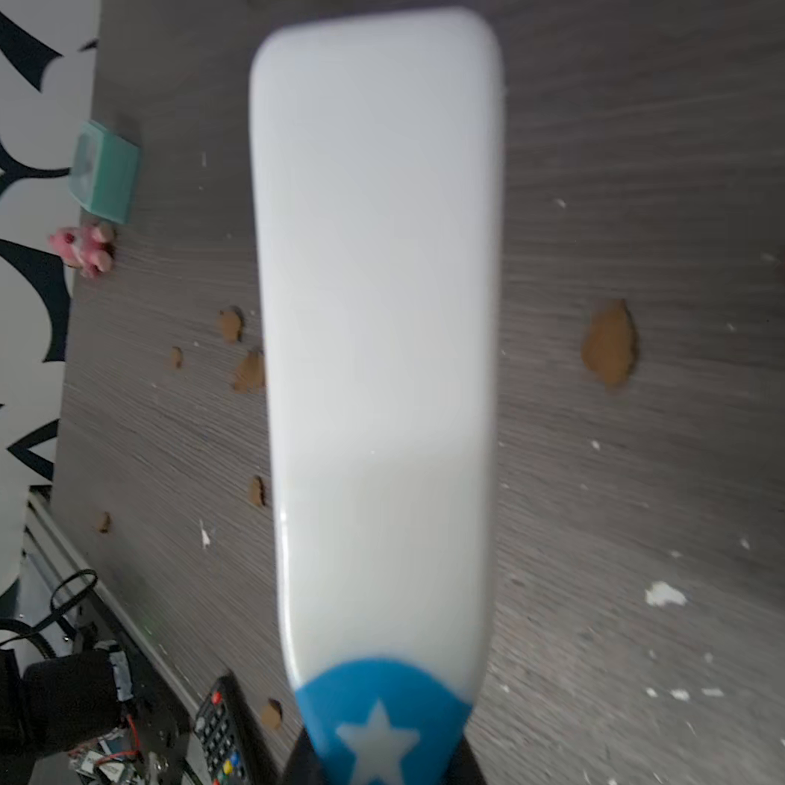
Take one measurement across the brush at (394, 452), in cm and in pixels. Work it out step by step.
Physical size ≈ 2.8 cm
Edge pixels: (270, 452), (494, 452)
Apparent size = 494 − 270 = 224 px
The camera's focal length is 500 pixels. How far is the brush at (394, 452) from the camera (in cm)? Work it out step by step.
Depth = focal length × physical size / apparent size = 500 × 2.8 / 224 = 6.2 cm
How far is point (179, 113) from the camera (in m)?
0.387
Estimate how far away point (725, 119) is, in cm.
14.9
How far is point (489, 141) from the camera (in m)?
0.057
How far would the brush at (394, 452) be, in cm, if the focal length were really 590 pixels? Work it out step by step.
Depth = focal length × physical size / apparent size = 590 × 2.8 / 224 = 7.4 cm
